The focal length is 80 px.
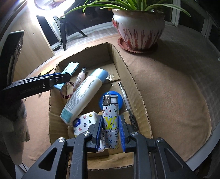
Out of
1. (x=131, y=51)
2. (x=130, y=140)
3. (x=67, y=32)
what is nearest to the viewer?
(x=130, y=140)

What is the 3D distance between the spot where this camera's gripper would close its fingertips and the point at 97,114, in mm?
39

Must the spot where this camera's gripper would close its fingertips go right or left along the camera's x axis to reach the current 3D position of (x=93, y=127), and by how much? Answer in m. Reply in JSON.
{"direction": "left", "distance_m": 0.020}

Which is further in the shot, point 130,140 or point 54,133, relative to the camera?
point 54,133

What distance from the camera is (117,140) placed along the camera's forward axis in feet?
0.35

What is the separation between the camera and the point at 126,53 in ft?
0.84

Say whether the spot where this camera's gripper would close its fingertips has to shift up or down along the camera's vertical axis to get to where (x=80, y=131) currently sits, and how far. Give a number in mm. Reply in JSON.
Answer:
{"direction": "down", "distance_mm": 29}

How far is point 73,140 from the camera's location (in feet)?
0.23

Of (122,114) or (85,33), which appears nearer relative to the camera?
(122,114)

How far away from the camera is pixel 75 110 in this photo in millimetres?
150

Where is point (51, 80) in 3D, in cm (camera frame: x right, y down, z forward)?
(-10.4, -2.6, 12.3)

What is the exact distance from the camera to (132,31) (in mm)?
168

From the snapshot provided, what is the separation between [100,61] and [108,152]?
24.0cm

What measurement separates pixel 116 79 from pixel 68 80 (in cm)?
11.5

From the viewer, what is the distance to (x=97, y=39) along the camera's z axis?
341mm

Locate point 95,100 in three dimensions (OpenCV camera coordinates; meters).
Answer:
(-0.036, 0.012, 0.199)

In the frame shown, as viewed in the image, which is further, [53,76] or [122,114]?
[122,114]

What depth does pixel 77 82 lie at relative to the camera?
0.672ft

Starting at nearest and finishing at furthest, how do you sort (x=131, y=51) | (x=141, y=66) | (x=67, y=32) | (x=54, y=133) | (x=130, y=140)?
(x=130, y=140), (x=54, y=133), (x=141, y=66), (x=131, y=51), (x=67, y=32)

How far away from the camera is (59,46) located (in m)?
0.40

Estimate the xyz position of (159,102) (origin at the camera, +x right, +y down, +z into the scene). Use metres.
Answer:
(0.113, 0.014, 0.174)

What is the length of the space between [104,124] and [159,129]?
0.12 m

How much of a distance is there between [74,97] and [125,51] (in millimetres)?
219

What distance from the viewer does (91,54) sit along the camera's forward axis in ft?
0.71

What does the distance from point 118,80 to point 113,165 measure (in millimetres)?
184

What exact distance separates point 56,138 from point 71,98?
0.294 ft

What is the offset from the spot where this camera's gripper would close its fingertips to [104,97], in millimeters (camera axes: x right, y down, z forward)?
(-10, -33, 5)
